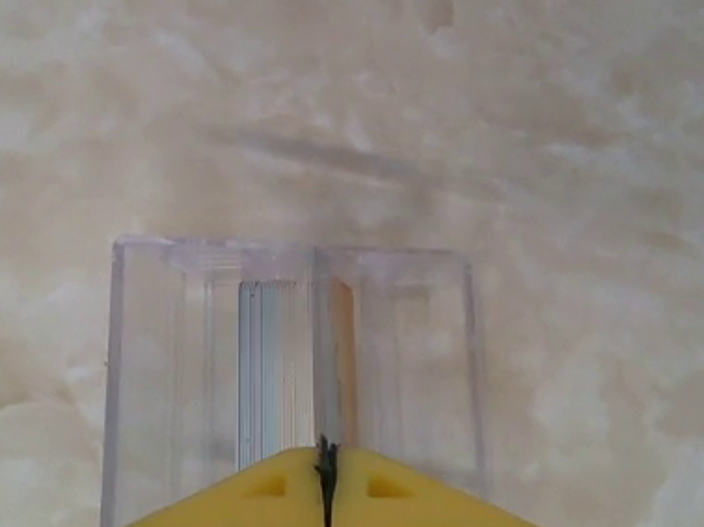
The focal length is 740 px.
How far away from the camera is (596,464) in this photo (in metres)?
0.260

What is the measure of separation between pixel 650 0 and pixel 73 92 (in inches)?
9.27

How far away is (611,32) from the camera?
29.7cm

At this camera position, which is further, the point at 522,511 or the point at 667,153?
the point at 667,153

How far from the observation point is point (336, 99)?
27.0 centimetres

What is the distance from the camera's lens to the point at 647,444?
0.264 meters

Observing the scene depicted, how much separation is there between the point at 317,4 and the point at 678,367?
191 mm

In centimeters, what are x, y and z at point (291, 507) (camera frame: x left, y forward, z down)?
(0.6, 7.6, 2.5)

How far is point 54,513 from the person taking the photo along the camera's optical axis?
0.746 ft

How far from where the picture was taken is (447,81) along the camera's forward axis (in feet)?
0.918

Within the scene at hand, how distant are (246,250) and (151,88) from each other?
0.069 metres

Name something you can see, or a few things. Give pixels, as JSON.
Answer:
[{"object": "clear plastic box", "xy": [287, 373]}]

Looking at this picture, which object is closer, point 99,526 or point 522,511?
point 99,526

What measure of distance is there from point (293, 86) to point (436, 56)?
58 mm

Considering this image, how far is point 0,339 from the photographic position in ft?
0.768

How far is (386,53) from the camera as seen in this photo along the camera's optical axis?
0.278m

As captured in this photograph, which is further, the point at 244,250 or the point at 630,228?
the point at 630,228

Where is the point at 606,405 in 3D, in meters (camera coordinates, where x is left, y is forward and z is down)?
(-0.089, 0.265, 0.050)
